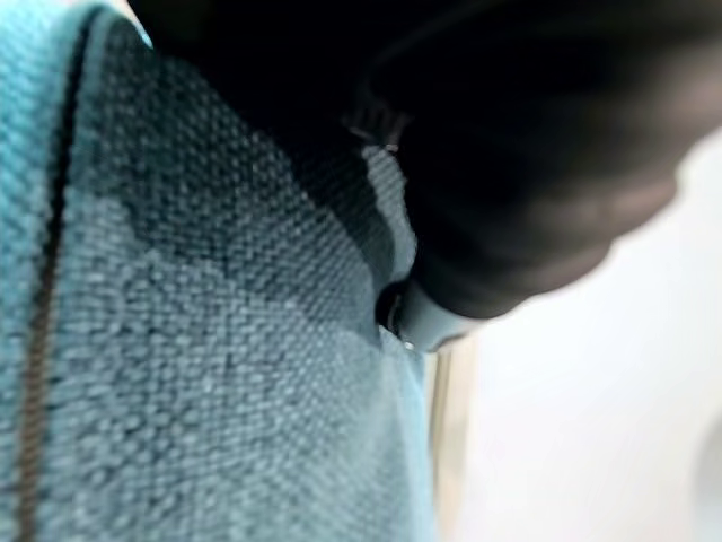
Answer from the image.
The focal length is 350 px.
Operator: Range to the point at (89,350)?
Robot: 2.4 in.
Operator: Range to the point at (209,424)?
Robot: 3.0 in.
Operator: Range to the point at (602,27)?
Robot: 1.6 in.
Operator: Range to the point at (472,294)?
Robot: 3.1 in.
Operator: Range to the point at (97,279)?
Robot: 2.5 in.
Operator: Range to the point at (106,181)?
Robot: 2.5 in.
